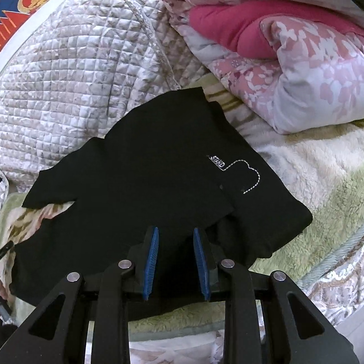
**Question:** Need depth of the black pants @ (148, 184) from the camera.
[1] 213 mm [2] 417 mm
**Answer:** [1] 213 mm

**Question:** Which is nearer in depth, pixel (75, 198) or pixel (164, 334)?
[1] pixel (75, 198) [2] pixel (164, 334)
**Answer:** [2] pixel (164, 334)

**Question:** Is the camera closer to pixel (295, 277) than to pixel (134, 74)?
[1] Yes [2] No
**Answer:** [1] Yes

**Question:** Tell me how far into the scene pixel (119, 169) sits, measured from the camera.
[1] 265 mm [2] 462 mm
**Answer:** [1] 265 mm

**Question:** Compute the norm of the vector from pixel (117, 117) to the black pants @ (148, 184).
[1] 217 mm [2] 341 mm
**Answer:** [2] 341 mm

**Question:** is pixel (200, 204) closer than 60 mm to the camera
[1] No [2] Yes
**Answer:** [1] No

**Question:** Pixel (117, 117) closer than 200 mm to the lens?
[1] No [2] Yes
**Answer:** [1] No

